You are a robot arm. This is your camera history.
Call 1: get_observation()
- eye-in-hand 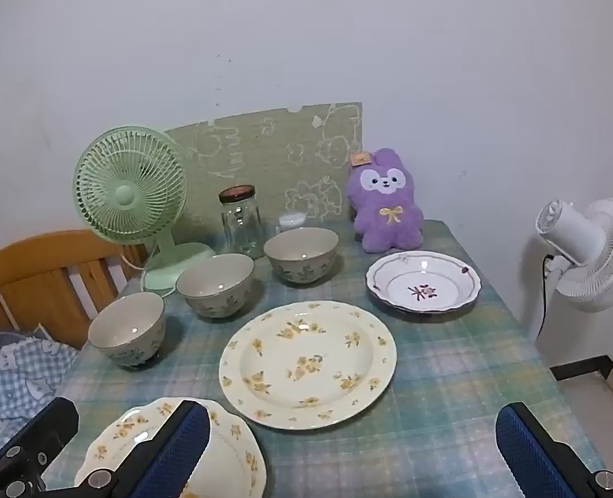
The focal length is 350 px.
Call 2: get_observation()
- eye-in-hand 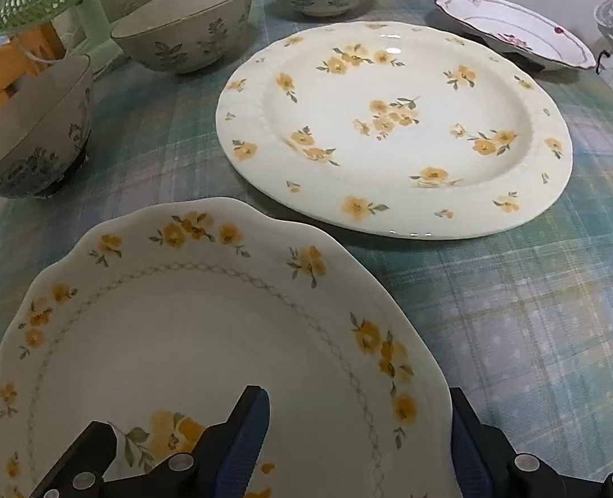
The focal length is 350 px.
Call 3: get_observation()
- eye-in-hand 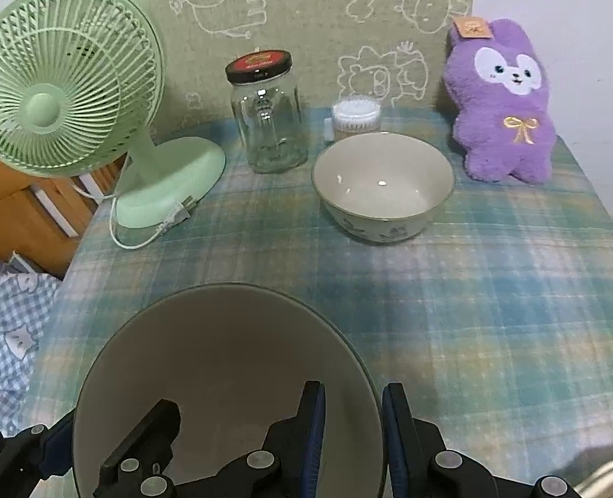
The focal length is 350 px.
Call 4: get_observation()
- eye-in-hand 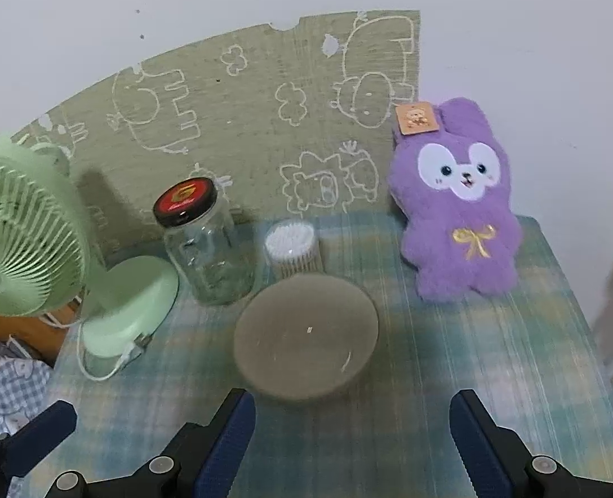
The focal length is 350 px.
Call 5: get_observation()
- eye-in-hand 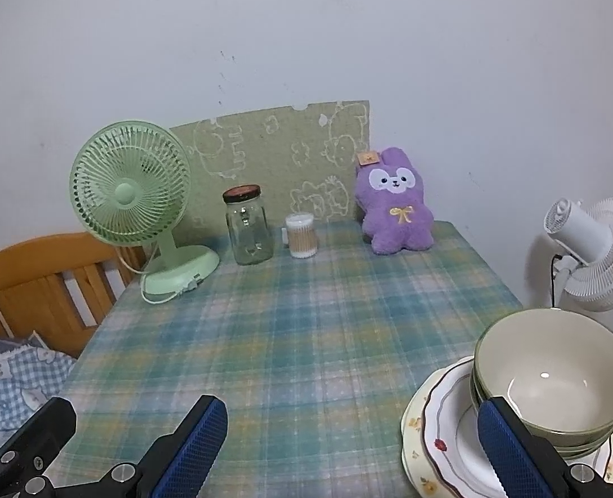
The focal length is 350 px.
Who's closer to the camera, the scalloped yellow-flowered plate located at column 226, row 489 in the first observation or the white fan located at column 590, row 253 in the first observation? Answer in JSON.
{"answer": "scalloped yellow-flowered plate"}
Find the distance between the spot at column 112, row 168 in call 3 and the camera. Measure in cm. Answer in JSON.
{"answer_cm": 53.3}
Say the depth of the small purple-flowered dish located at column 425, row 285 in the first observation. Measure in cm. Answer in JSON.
{"answer_cm": 52.4}
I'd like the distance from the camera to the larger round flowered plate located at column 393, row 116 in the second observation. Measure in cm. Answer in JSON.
{"answer_cm": 20.3}
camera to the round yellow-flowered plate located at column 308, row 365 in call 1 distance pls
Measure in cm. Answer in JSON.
{"answer_cm": 40.3}
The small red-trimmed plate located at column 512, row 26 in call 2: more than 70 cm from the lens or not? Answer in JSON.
{"answer": false}
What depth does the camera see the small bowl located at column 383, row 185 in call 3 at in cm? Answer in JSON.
{"answer_cm": 33.9}
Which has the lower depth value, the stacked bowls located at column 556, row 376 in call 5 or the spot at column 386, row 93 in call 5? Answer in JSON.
{"answer": "stacked bowls located at column 556, row 376 in call 5"}
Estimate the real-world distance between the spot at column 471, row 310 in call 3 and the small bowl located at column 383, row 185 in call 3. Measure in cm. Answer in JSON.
{"answer_cm": 14.9}
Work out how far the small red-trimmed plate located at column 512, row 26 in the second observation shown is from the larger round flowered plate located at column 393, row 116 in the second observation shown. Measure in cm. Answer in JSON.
{"answer_cm": 27.2}
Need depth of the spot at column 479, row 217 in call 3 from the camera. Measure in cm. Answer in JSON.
{"answer_cm": 33.7}
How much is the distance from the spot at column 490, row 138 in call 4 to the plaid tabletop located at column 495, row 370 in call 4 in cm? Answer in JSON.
{"answer_cm": 24.3}
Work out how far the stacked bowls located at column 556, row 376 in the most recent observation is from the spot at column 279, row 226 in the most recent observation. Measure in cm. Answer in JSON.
{"answer_cm": 64.3}
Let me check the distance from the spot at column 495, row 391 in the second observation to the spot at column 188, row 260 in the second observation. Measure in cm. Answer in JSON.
{"answer_cm": 14.3}
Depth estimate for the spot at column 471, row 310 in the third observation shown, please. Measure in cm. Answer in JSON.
{"answer_cm": 27.1}
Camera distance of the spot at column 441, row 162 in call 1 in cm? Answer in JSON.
{"answer_cm": 72.7}
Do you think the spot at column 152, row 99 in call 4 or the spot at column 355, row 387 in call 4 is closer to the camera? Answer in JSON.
{"answer": "spot at column 355, row 387 in call 4"}
